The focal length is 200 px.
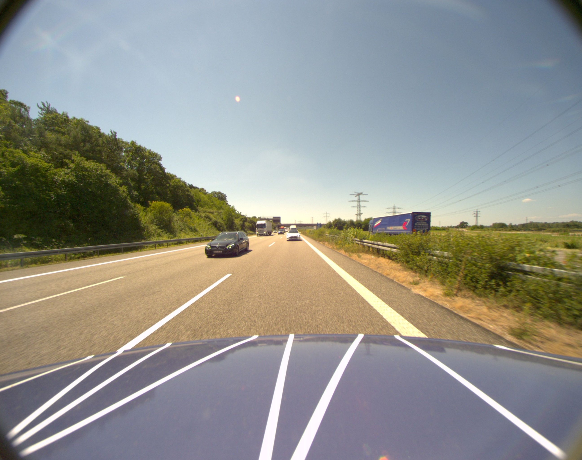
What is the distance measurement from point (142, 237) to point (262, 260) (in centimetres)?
1958

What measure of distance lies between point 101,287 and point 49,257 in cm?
874

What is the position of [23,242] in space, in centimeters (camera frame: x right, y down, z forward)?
(-1688, 66, 1285)

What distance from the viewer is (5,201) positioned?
12878 mm

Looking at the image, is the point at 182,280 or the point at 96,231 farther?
the point at 96,231

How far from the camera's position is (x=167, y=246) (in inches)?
876

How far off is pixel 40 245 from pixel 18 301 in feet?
39.9

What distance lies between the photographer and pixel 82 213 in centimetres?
1655

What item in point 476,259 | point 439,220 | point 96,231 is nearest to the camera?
point 476,259

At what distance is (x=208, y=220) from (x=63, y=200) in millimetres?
31856

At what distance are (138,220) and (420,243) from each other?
28002 millimetres

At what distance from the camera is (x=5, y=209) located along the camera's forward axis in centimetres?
1278

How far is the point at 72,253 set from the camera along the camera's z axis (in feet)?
40.5

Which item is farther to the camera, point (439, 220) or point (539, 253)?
point (439, 220)

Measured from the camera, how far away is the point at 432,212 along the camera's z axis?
83.8ft

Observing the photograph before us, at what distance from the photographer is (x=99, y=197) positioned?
18.1 m

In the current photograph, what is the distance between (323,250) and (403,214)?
20941mm

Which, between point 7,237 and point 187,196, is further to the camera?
point 187,196

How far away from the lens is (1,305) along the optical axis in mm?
4957

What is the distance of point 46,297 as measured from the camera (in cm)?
556

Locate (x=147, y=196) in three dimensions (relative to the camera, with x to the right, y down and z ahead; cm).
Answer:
(-2642, -648, 3741)

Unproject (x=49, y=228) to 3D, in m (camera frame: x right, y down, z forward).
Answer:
(-17.71, -0.29, 14.95)

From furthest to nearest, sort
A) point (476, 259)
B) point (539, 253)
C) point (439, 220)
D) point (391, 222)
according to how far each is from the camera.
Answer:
point (391, 222) → point (439, 220) → point (476, 259) → point (539, 253)
